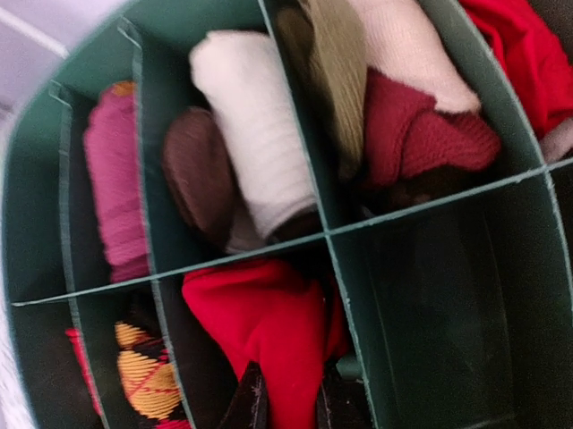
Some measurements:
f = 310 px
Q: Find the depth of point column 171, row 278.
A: 10 cm from the camera.
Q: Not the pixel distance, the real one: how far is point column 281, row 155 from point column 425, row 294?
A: Roughly 9 cm in a straight line.
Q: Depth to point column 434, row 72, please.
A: The camera is 9 cm from point column 434, row 72.
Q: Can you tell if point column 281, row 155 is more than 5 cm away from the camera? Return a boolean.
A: True
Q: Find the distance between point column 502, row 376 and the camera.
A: Point column 502, row 376 sits about 11 cm away.
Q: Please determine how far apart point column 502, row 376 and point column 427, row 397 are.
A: I'd say 4 cm.
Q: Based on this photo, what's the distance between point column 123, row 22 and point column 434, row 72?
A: About 14 cm, straight-line.
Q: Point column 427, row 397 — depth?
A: It's 12 cm away.
